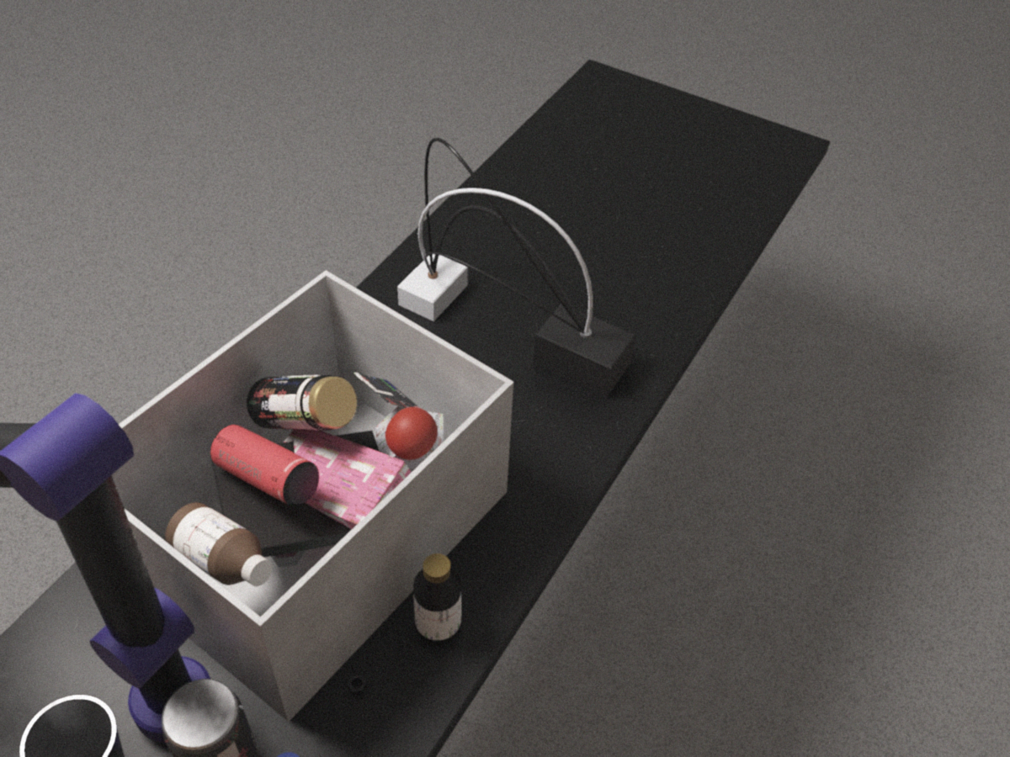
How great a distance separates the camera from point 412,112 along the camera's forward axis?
344.3 cm

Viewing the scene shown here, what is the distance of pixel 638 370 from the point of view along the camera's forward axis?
1.519m

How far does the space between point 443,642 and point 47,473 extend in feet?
1.884

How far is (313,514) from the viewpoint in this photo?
1.202 m

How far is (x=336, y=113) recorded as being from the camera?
3.421 m

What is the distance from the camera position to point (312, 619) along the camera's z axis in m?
1.072

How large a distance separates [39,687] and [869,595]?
173.7cm

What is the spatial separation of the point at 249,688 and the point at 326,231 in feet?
6.652

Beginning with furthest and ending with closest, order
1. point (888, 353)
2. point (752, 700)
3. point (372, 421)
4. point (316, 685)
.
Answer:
point (888, 353)
point (752, 700)
point (372, 421)
point (316, 685)

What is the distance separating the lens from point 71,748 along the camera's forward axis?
108.5 centimetres

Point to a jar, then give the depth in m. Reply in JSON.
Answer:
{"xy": [207, 722], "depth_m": 0.997}

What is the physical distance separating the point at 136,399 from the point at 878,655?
1830 mm

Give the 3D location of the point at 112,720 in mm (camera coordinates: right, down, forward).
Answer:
(-390, 340, 1027)

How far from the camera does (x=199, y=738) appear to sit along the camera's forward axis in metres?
0.986

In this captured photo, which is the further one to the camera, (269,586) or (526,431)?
(526,431)

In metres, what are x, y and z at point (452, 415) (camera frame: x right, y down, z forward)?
(-0.067, 0.048, 1.323)

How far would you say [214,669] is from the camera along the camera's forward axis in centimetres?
118.6

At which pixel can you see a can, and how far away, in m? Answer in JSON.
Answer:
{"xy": [265, 465], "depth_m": 1.147}

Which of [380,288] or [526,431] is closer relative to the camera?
[526,431]
